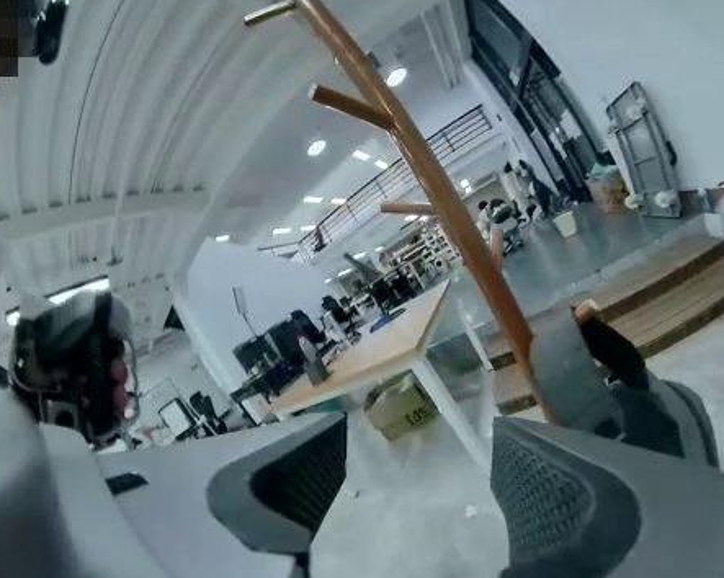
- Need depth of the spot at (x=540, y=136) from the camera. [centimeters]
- 343.6 centimeters.
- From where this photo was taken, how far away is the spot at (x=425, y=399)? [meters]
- 1.606 meters.
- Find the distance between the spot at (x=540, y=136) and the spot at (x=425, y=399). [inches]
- 196.6 inches.
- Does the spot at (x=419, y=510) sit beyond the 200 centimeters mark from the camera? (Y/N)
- N.
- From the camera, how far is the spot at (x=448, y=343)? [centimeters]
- 187.9 centimeters.
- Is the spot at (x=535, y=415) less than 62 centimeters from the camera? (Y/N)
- N.
